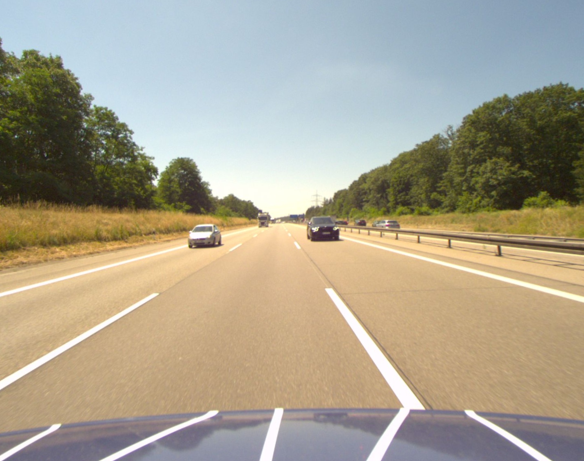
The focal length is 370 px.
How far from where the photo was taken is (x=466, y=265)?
11.7 metres

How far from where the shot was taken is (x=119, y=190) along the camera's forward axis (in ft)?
176

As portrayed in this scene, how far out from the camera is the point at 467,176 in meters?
76.1

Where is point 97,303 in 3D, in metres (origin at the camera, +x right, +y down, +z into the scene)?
(-4.23, 1.58, 7.91)

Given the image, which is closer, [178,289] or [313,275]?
[178,289]

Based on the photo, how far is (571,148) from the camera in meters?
66.9

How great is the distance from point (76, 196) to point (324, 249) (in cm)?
3442

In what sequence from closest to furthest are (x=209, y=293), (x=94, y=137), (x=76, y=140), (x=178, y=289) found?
(x=209, y=293), (x=178, y=289), (x=76, y=140), (x=94, y=137)

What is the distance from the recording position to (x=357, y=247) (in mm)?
20254

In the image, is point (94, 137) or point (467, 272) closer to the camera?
point (467, 272)

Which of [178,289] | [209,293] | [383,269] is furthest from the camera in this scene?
[383,269]

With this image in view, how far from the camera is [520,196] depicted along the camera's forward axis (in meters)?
69.4

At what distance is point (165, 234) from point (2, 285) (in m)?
27.9

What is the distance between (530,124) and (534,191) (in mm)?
12135

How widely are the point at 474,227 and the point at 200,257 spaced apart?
4699cm

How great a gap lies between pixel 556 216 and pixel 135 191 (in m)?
53.0

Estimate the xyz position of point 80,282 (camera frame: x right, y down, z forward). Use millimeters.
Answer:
(-6358, 1560, 10909)

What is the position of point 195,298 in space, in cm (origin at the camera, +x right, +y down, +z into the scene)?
(-216, 151, 821)

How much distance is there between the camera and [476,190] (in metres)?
75.4

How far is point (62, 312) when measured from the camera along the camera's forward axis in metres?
7.22

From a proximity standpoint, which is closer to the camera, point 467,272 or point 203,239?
point 467,272

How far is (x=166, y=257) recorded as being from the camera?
17896mm

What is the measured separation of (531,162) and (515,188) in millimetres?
6029
